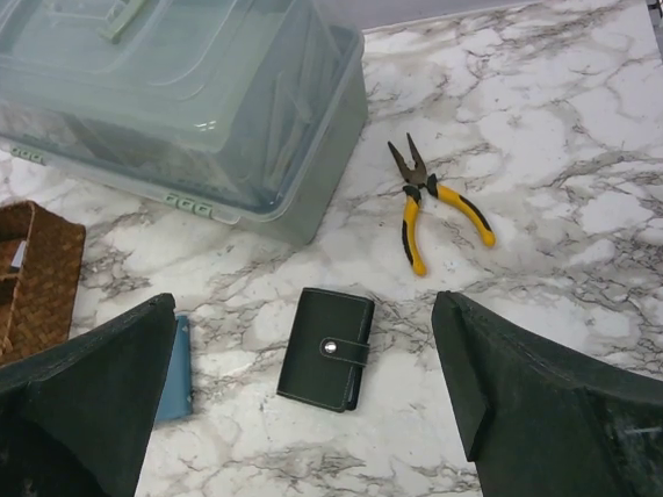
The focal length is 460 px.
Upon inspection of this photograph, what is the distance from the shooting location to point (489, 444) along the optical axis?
10.7 cm

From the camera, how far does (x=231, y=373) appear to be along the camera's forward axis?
46.2 cm

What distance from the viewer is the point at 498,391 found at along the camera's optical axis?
0.100 meters

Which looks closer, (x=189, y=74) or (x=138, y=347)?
(x=138, y=347)

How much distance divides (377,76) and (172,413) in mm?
441

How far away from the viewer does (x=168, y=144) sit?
0.338 metres

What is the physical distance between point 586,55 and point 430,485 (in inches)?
18.08

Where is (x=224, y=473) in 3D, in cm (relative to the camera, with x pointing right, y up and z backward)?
(-10.1, -21.2, -42.8)

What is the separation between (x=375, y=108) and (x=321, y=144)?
15.5 cm

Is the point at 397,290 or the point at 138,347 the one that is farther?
the point at 397,290

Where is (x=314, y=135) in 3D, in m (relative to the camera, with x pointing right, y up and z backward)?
(-0.016, 0.101, -0.404)

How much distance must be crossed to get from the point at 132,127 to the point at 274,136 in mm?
106

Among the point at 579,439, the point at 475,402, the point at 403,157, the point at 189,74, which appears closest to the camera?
the point at 579,439

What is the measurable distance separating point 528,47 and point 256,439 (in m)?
0.507

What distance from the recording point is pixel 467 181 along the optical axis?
18.43 inches

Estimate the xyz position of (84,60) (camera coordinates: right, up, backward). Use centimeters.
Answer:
(-20.5, 15.6, -37.0)

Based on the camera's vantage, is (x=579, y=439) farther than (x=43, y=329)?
No

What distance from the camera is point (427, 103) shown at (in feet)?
1.692

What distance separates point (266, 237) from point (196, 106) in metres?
0.216

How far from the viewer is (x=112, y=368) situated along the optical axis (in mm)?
105

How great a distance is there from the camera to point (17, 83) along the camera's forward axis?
38.5 cm

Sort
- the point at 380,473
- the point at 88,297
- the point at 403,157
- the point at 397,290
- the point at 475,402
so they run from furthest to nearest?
1. the point at 88,297
2. the point at 403,157
3. the point at 397,290
4. the point at 380,473
5. the point at 475,402

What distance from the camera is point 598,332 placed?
1.267 ft
